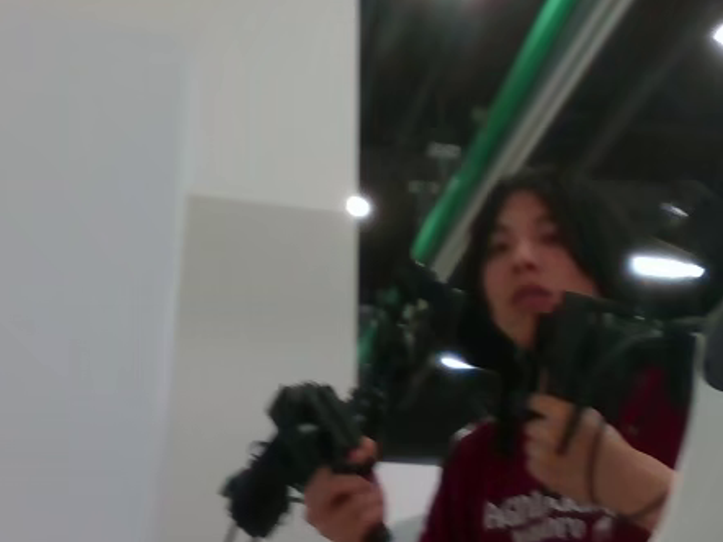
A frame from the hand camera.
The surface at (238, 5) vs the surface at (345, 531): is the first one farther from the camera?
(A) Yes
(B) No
A
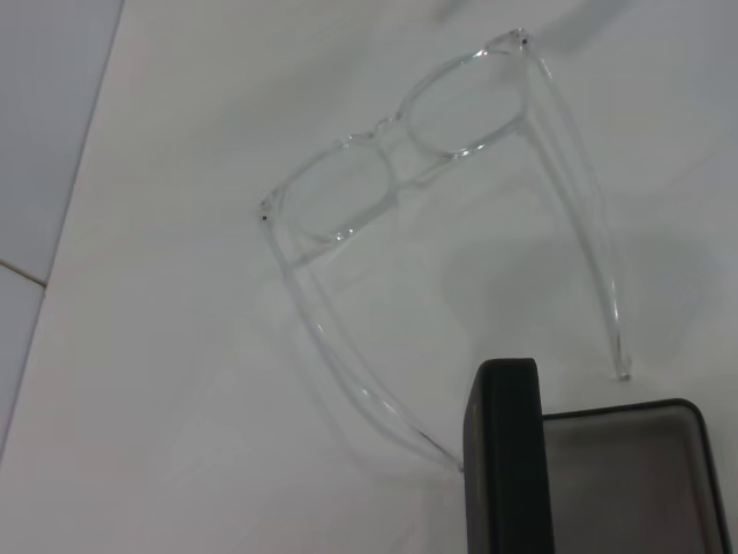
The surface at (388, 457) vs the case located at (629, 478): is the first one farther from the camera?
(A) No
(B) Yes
B
